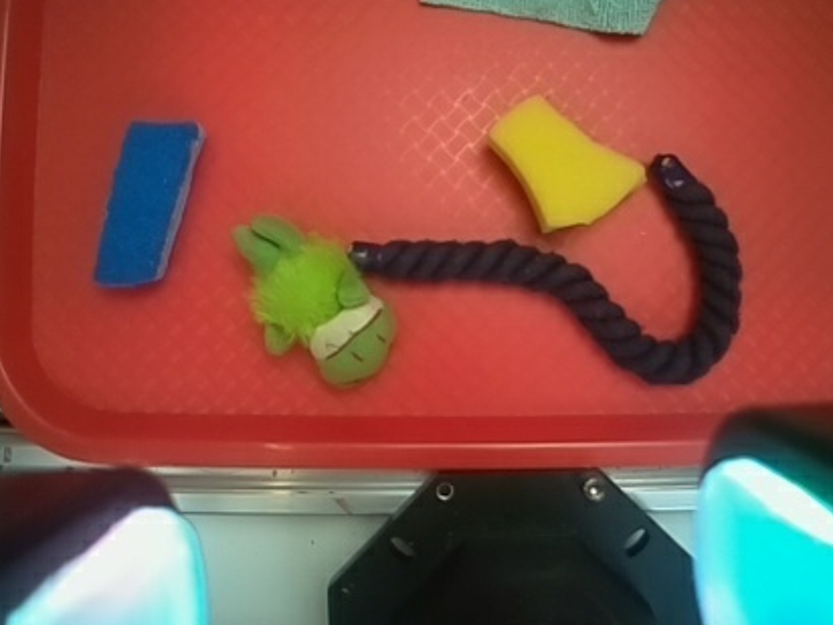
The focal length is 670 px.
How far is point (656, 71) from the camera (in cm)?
29.0
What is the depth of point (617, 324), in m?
0.270
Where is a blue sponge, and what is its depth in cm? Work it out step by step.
Position in the image: (156, 160)
Edges: (121, 287), (168, 123)
Span in pixels = √((168 - 121)² + (287 - 123)²) = 171 px
Real span ≈ 7.0 cm
Depth = focal length × real span / span in pixels = 670 × 7.0 / 171 = 27.4 cm
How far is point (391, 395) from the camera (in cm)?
27.4
